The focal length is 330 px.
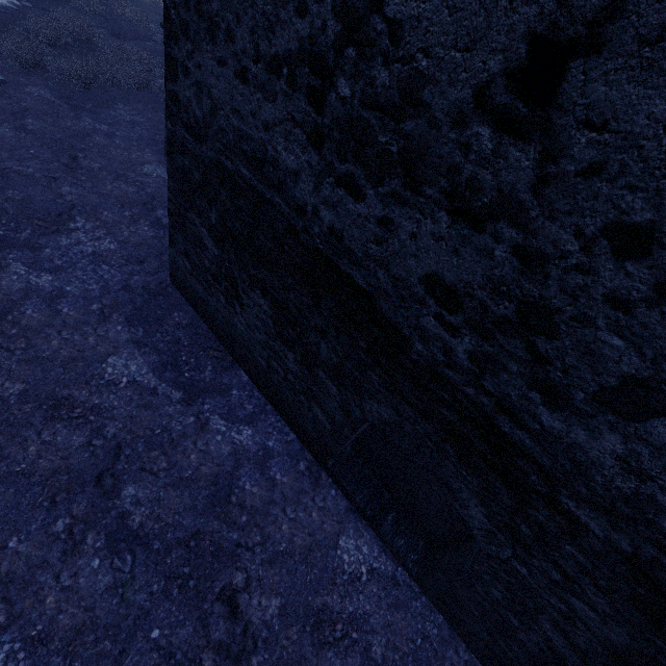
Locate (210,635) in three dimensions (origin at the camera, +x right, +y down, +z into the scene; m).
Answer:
(-1.01, 2.49, 2.75)

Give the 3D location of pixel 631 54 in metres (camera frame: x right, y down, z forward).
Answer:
(1.01, -0.94, 1.12)

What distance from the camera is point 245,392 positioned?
4.23 m

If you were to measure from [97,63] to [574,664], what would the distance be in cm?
1302

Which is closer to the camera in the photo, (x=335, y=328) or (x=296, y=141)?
(x=296, y=141)

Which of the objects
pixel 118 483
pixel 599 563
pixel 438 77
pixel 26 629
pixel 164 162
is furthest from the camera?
pixel 164 162

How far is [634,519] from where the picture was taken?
171cm

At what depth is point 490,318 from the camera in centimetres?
182

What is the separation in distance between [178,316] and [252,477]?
7.93 feet

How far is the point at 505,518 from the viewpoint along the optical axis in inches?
90.6

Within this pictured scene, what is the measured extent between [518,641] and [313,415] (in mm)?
2521

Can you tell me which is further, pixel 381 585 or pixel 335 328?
pixel 381 585

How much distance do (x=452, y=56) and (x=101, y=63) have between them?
10410mm

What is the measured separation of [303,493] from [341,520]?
508 millimetres

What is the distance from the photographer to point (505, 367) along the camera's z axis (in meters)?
1.87

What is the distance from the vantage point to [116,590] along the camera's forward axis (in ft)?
8.95

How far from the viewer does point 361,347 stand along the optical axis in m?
2.63

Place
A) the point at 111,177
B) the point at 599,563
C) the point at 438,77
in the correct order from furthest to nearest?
1. the point at 111,177
2. the point at 599,563
3. the point at 438,77

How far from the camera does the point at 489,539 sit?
248 cm

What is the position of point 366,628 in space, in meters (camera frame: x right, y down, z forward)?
(0.32, 2.76, 3.12)

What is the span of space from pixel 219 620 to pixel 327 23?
4.36m

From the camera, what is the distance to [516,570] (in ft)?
7.94
